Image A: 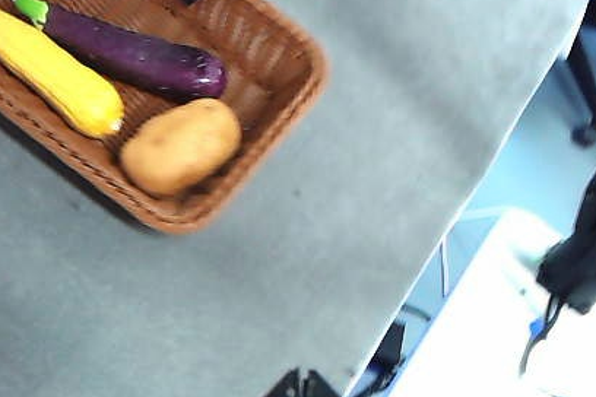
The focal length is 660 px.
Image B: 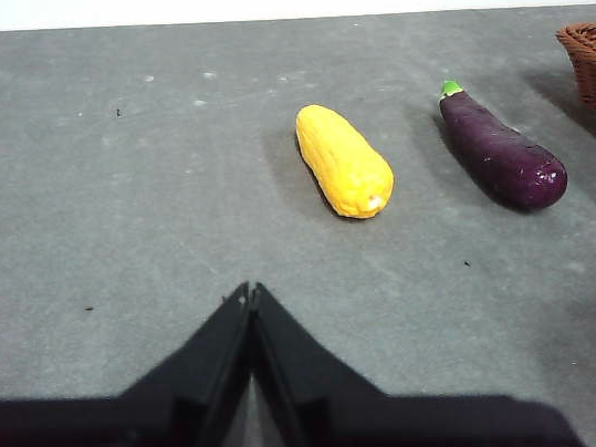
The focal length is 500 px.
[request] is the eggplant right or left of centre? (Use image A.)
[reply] left
